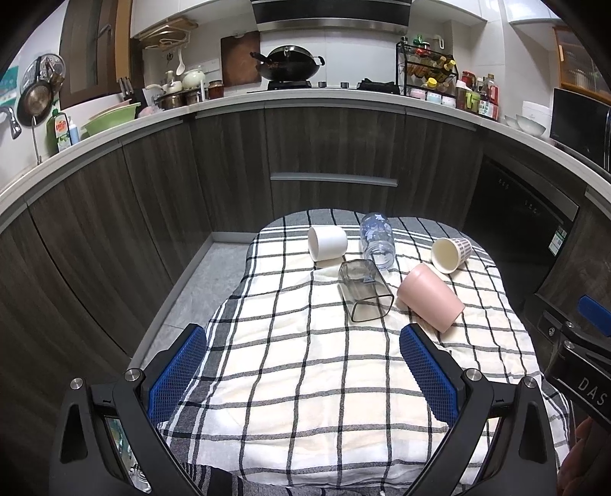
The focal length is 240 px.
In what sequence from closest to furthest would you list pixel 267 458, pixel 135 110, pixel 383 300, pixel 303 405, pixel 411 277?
pixel 267 458
pixel 303 405
pixel 411 277
pixel 383 300
pixel 135 110

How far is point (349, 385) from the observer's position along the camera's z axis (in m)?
0.274

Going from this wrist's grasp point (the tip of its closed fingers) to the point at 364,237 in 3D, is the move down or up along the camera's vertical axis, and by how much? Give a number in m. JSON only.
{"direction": "up", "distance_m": 0.076}

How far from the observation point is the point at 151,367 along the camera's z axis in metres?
0.068

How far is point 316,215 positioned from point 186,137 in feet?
2.622

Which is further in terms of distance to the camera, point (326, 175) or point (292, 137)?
point (326, 175)

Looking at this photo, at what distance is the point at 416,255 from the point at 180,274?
101.1 cm

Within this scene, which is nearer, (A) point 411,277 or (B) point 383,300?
(A) point 411,277

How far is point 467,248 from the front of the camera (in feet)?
1.377

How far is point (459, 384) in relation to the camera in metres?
0.059

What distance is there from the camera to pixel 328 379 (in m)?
0.283

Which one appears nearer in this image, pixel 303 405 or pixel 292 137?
pixel 303 405

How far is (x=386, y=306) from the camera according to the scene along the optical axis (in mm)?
378

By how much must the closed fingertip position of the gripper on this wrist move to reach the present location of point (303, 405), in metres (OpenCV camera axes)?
(0.000, 0.151, 0.123)

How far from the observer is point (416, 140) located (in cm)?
84.0

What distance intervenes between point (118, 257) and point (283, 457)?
0.769 meters

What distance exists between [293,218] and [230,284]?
2.124 feet

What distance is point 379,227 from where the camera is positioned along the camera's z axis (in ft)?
1.452

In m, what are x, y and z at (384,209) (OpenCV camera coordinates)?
(0.397, -0.240, 1.080)

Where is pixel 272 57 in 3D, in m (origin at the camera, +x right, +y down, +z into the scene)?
(-0.141, -0.923, 0.777)

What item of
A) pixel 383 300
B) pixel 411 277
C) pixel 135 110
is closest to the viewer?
pixel 411 277

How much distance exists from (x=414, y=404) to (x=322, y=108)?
1003 mm

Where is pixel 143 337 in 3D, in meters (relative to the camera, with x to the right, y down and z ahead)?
(-0.637, 0.318, 0.743)

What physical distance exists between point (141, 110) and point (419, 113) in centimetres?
149.5

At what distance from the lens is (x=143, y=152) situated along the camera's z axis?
2.177 ft

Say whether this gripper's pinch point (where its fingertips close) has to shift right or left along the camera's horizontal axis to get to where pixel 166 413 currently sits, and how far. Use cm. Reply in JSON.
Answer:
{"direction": "left", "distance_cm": 5.0}

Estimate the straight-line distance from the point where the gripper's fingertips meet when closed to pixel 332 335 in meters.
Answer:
0.228
